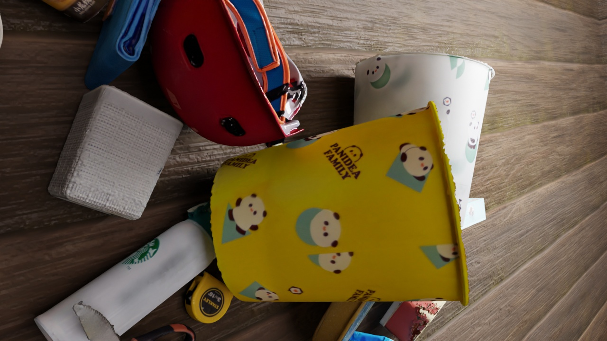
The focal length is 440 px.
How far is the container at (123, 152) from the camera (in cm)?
45.8
